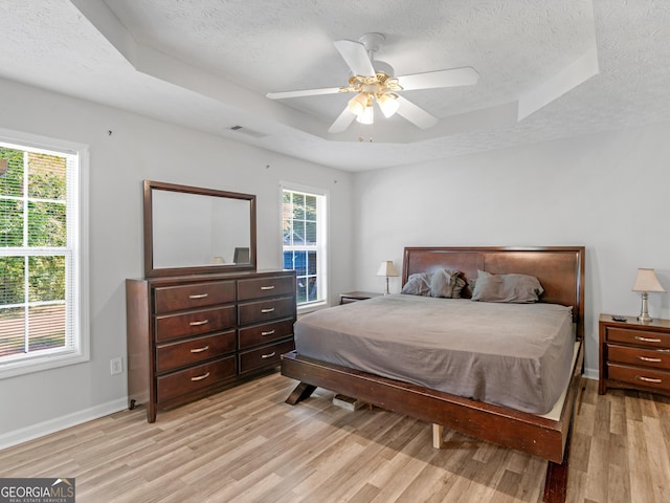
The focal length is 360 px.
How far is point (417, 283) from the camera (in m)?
4.422
